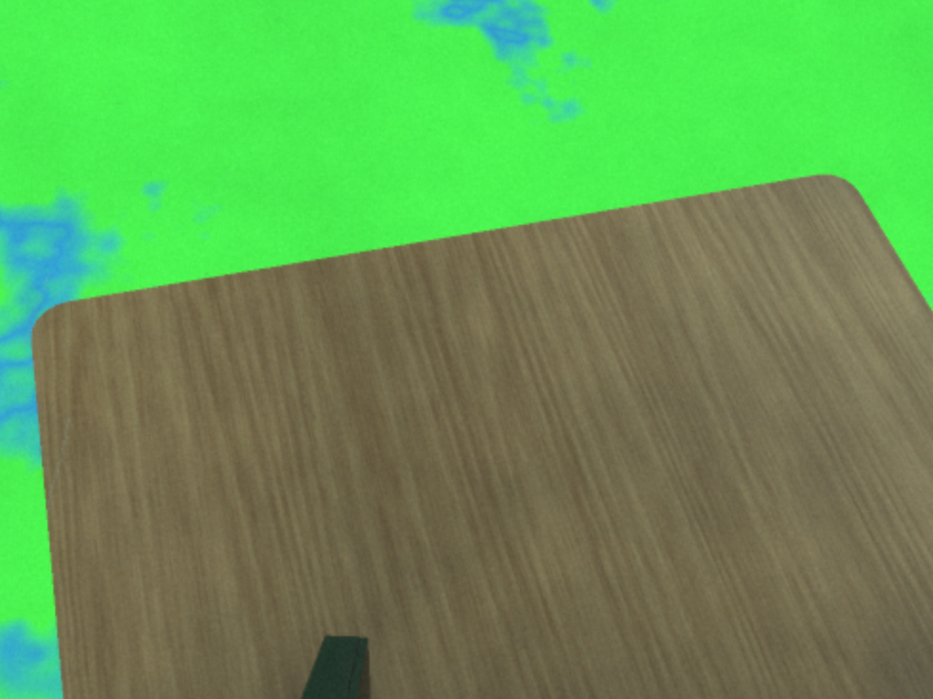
Input: Checking: how far is the surface at <383, 650> from my camera right now? A rough figure will do. Say it as you would aloud.
Output: Seven inches
Input: To get the tool pointing straight at the surface at <926, 25>, which way do I go and by how much? A rough figure will do. Say it as you would aloud.
Output: Four inches to the right, then four inches up
Input: If I wanted my jaws lined up with the surface at <383, 650>, how far would I slide sideways? A rough figure will do. Say it as you would aloud.
Output: Two inches to the left
Input: How far ahead of your fingertips is the surface at <926, 25>, counting only the way the gripper faces? A rough figure will do. Say it as you would aloud.
Output: Eight inches
Input: Hey, is the surface at <398, 134> within 9.9 inches of your fingertips right now?
Output: Yes
